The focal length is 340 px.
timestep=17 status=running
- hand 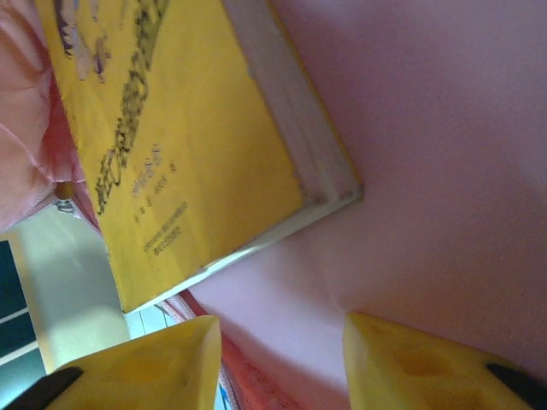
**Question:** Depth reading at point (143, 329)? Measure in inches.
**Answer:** 16.3 inches

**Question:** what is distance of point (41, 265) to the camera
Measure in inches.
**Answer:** 20.1 inches

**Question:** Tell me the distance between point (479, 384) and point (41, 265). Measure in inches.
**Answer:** 23.6 inches

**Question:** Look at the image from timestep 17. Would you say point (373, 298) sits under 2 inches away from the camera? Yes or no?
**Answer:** No

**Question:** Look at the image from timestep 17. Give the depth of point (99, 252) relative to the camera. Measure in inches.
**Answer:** 21.9 inches

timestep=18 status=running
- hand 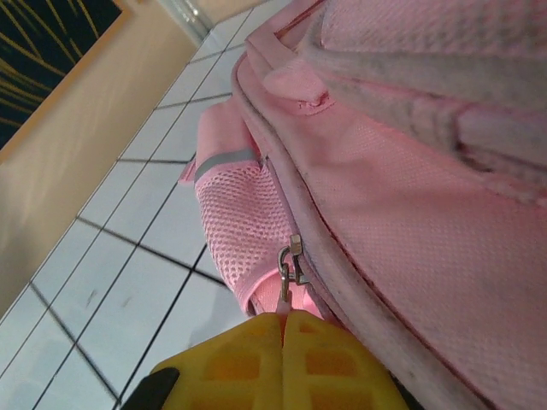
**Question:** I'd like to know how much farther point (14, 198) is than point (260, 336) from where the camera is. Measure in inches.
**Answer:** 16.3 inches

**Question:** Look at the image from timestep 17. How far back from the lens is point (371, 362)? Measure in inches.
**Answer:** 2.6 inches

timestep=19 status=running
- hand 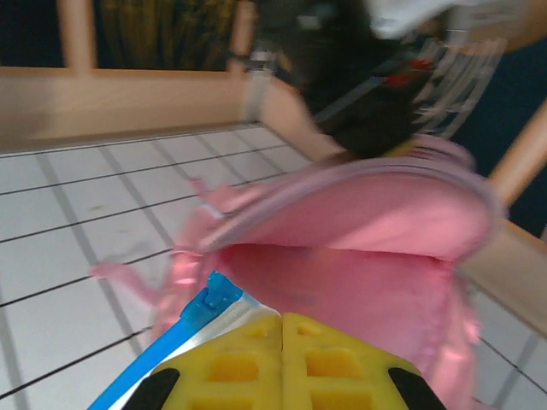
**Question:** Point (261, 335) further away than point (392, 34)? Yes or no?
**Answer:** No

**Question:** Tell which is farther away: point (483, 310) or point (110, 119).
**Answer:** Point (110, 119)

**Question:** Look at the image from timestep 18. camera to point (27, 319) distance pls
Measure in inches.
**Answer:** 15.1 inches

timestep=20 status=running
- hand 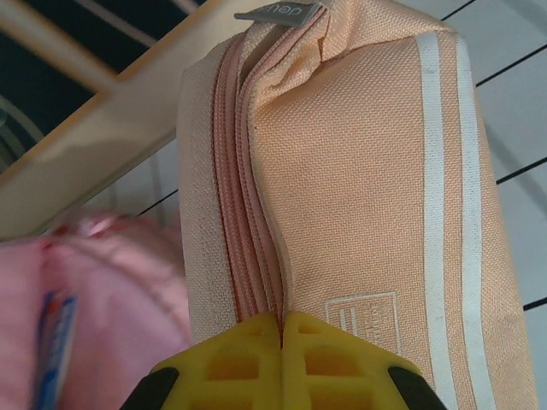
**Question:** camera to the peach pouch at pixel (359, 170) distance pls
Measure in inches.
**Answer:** 4.7 inches

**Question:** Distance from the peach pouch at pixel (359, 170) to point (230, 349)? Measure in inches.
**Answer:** 3.0 inches

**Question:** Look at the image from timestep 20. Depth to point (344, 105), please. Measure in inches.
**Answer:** 4.7 inches

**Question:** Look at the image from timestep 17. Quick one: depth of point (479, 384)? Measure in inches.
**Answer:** 2.2 inches

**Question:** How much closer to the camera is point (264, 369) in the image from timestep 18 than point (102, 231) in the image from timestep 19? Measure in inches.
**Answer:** 16.1 inches

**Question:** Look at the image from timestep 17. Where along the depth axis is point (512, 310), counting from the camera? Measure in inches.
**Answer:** 2.4 inches

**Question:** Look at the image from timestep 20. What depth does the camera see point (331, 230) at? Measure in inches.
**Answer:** 4.7 inches

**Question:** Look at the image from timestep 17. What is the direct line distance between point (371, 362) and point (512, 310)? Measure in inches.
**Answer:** 1.1 inches

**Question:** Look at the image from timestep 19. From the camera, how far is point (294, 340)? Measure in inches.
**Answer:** 2.9 inches

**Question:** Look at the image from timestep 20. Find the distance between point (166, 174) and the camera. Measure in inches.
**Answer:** 20.8 inches

